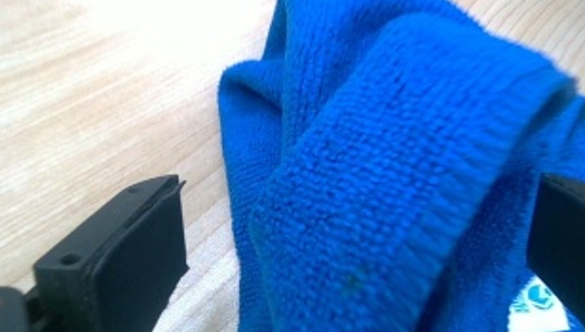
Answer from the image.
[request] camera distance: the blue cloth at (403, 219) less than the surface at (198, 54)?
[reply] Yes
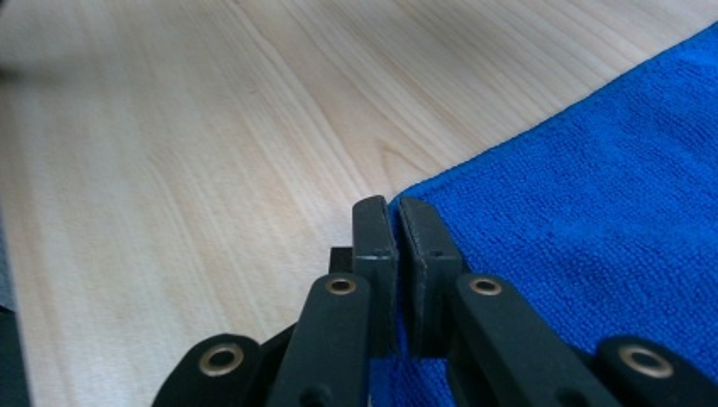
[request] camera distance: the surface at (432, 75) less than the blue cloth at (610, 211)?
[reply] No
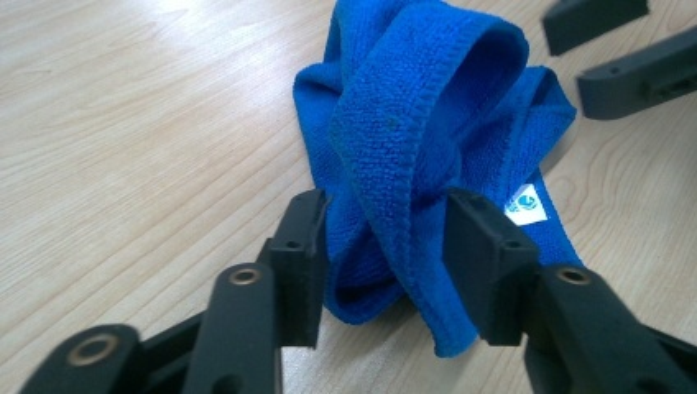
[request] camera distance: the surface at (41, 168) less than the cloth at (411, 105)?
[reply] No
